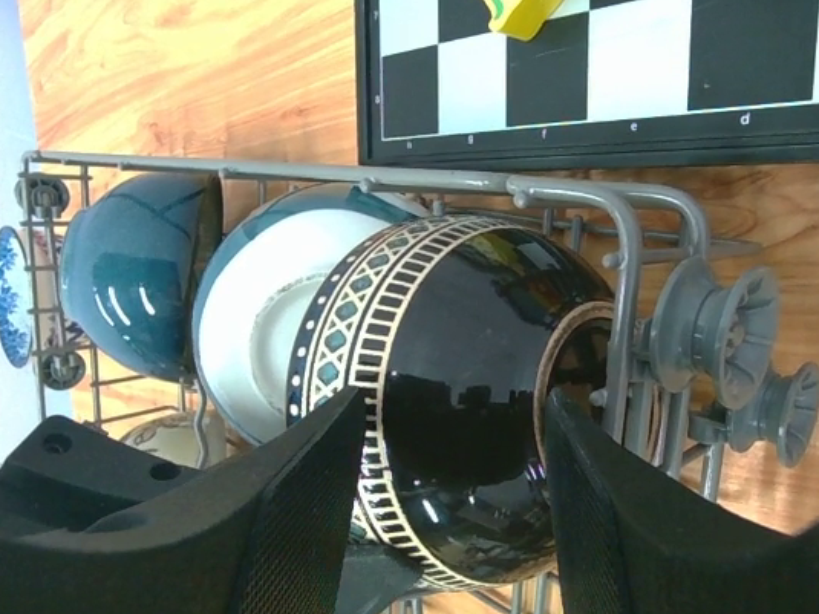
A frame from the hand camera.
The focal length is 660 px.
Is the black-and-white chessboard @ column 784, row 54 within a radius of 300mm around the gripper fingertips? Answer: Yes
